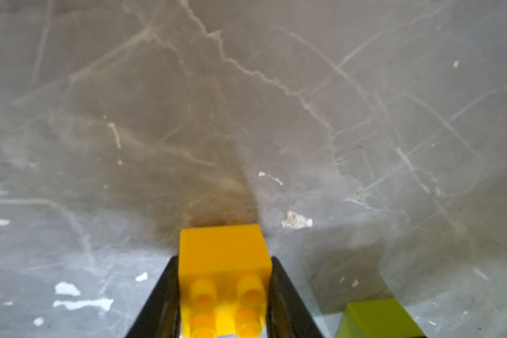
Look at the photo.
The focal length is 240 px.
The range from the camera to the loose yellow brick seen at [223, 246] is 9 cm.
